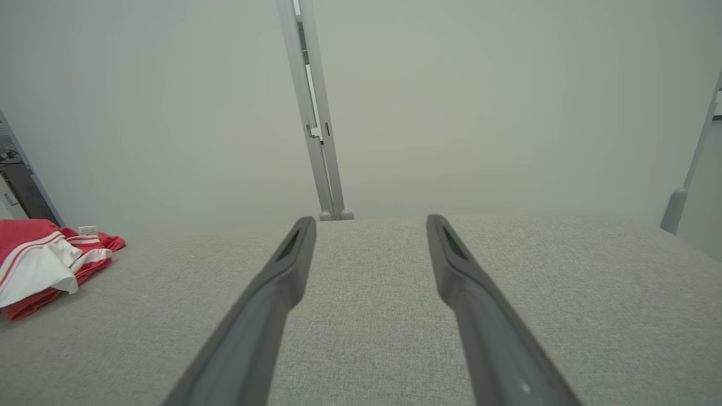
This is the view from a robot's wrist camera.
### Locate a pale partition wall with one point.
(507, 113)

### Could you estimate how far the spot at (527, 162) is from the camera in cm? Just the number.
73.5

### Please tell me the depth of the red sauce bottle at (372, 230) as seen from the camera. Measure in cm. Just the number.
Not in the image

